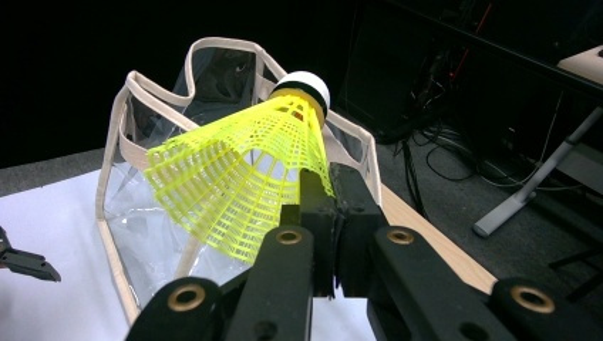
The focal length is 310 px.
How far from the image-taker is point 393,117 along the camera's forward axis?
1.653m

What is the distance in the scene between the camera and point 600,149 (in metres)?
1.216

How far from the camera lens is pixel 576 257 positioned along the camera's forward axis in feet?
3.521

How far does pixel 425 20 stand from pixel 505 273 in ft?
3.245

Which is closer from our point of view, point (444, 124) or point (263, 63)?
point (263, 63)

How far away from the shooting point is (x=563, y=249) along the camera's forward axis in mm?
1317

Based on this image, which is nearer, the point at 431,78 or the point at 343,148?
the point at 343,148

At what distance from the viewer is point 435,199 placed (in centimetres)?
144.6

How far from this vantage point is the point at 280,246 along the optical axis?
2.68 inches

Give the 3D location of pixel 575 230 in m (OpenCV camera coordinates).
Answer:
(1.262, 0.281, 1.412)

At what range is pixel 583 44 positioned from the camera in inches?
43.54

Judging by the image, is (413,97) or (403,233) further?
(413,97)

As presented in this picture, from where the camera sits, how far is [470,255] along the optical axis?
4.051ft

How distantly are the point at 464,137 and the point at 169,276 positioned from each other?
72.81 inches

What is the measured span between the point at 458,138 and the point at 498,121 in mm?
275

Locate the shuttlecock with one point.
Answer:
(242,176)

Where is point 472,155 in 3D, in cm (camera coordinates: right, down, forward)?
(95.7, -8.0, 171.3)
